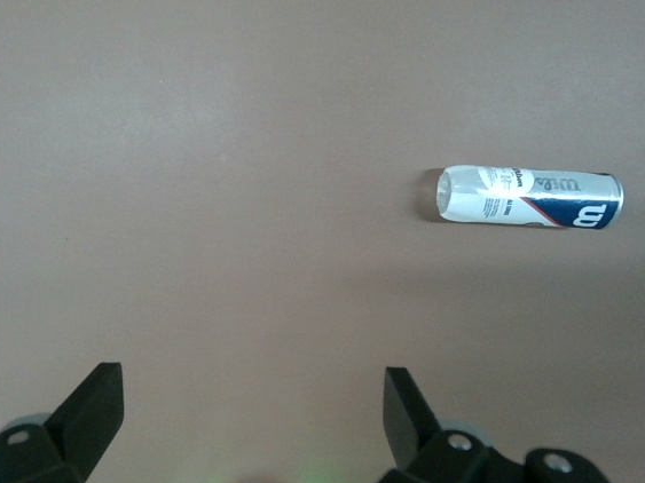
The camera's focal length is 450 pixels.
The can near (x=473, y=194) has a width of 7 centimeters.
From where the picture was taken, the can near (x=473, y=194) is about 56 centimeters away.
